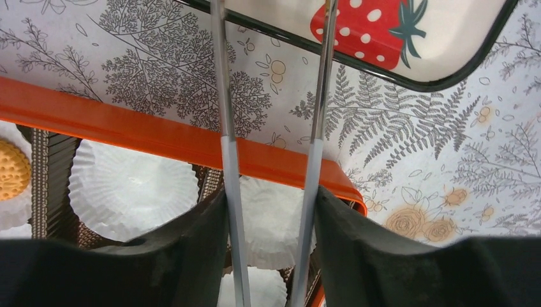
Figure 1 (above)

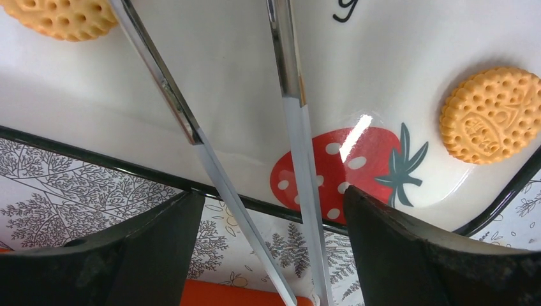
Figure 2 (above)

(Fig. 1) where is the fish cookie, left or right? left
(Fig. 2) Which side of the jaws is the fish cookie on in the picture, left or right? right
